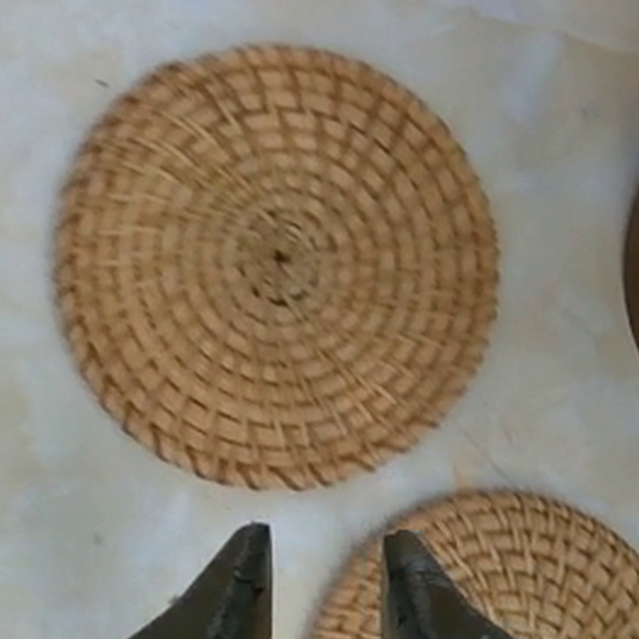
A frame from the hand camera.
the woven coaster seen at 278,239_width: 11 cm.
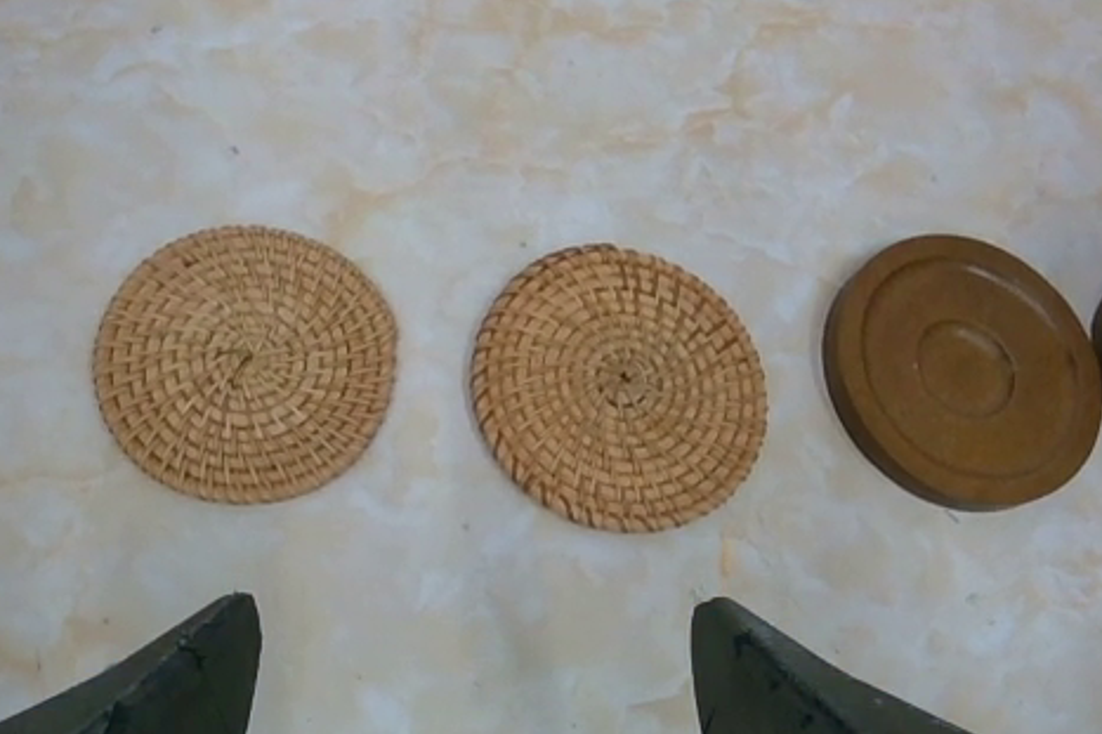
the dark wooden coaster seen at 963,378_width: 11 cm.
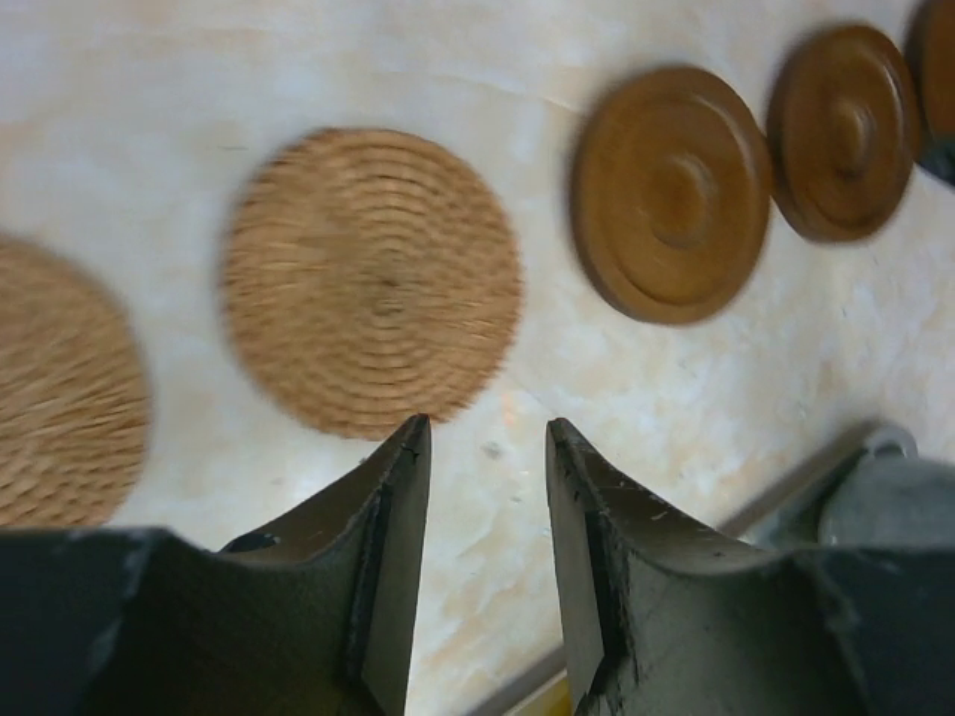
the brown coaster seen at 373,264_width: 10 cm.
